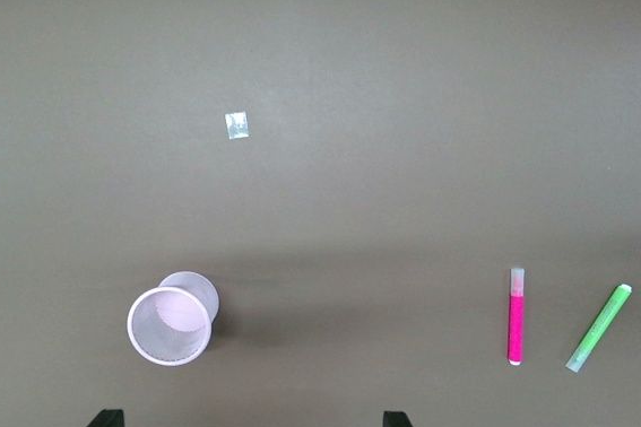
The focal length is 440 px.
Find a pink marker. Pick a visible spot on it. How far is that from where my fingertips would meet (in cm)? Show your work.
Where the fingertips would meet: at (255, 421), depth ~ 16.4 cm
Pink marker: at (517, 273), depth ~ 56.4 cm
Forward = object depth - fingertip depth = 56.4 - 16.4 = 40.0 cm
Right of the fingertips ~ 31.4 cm
Down from the fingertips ~ -3.9 cm
Distance = sqrt(forward**2 + right**2 + down**2) = sqrt(40.0**2 + 31.4**2 + (-3.9)**2) = 51.0 cm
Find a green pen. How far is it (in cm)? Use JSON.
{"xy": [622, 293], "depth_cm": 56.2}
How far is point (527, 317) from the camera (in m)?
0.578
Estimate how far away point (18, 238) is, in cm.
55.1
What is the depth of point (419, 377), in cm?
59.3
